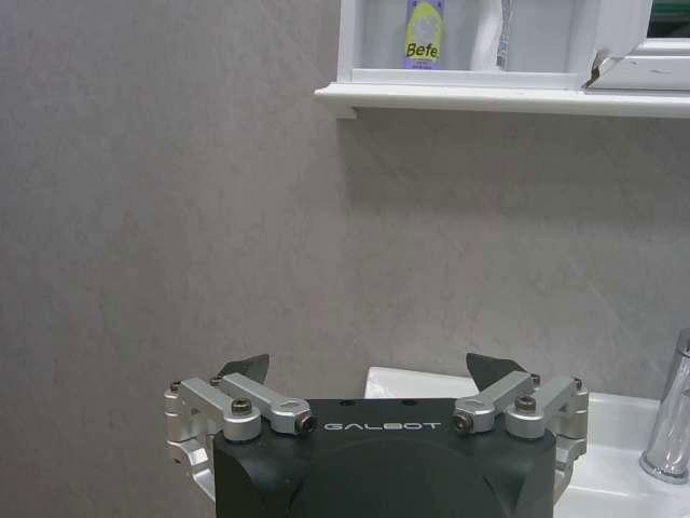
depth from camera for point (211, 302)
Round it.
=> I'd say 27 inches.
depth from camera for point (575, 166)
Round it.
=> I'd say 22 inches.
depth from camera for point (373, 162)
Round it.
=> I'd say 24 inches.
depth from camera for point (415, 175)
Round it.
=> I'd say 23 inches.
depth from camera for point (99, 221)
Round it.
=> I'd say 27 inches.
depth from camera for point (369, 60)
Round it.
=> I'd say 22 inches.
